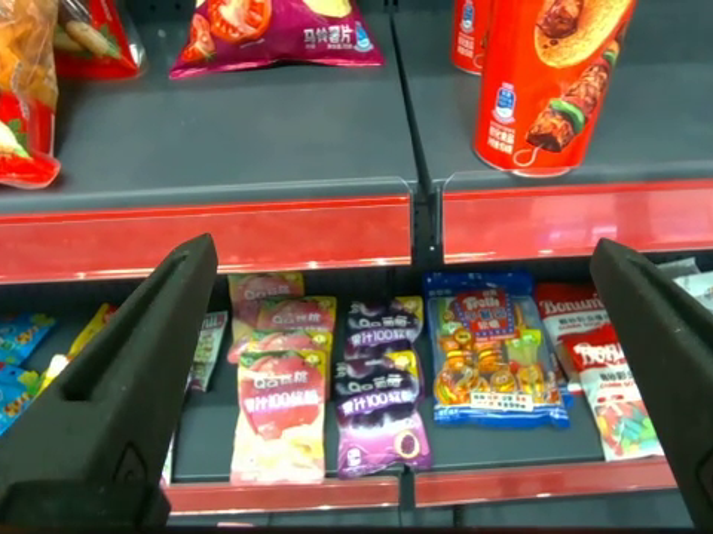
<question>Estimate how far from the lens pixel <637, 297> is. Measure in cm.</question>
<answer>Pixel <637, 297> sits about 9.9 cm away.</answer>
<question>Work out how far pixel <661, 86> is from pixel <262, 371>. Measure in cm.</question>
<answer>49.7 cm</answer>
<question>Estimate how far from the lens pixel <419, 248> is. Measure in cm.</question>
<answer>About 27.6 cm.</answer>
